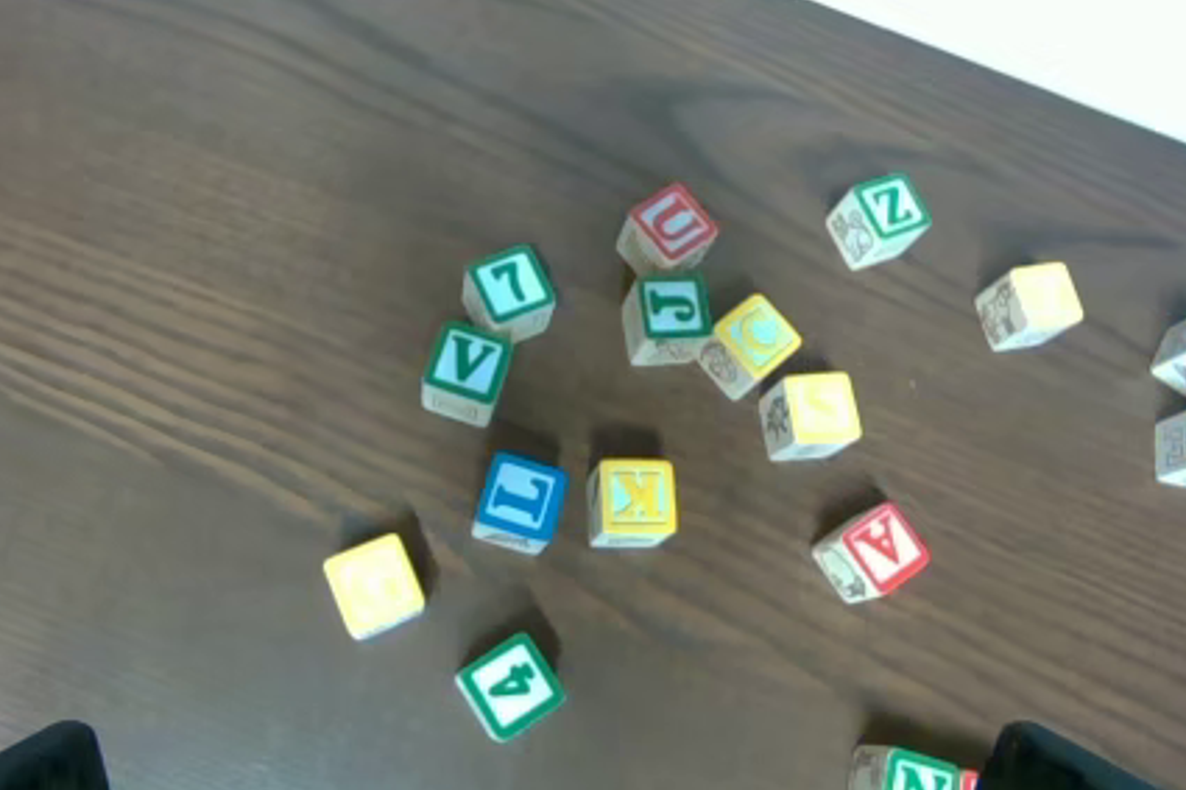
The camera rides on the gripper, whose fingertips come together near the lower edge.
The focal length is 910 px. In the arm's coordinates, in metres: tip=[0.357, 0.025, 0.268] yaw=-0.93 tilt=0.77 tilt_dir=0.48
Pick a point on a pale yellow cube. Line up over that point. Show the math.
Pale yellow cube: pixel (632, 495)
Where the gripper would land: (425, 748)
Offset right in the image ≈ 0.076 m
Offset up in the image ≈ 0.097 m
Image right, in the arm's axes = (cos(yaw), sin(yaw)) = (cos(-0.93), sin(-0.93)) = (0.598, -0.802)
Image up, in the arm's axes = (-sin(yaw), cos(yaw)) = (0.802, 0.598)
Move = offset right × image right + offset up × image up = 0.076 × (0.598, -0.802) + 0.097 × (0.802, 0.598) = (0.123, -0.003) m
New position = tip + move = (0.357, 0.025) + (0.123, -0.003) = (0.480, 0.022) m
Distance to move = √(0.123² + (-0.003)²) = 0.123 m
Already lined up (within 0.02 m)? 0.123 ≥ 0.02, so no
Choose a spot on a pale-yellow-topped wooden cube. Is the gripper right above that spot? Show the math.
Pale-yellow-topped wooden cube: pixel (749, 344)
Where the gripper would land: (425, 748)
Offset right in the image ≈ 0.128 m
Offset up in the image ≈ 0.165 m
Image right, in the arm's axes = (cos(yaw), sin(yaw)) = (cos(-0.93), sin(-0.93)) = (0.598, -0.802)
Image up, in the arm's axes = (-sin(yaw), cos(yaw)) = (0.802, 0.598)
Move = offset right × image right + offset up × image up = 0.128 × (0.598, -0.802) + 0.165 × (0.802, 0.598) = (0.209, -0.004) m
New position = tip + move = (0.357, 0.025) + (0.209, -0.004) = (0.566, 0.021) m
Distance to move = √(0.209² + (-0.004)²) = 0.209 m
Lined up (within 0.02 m)? 0.209 ≥ 0.02, so no
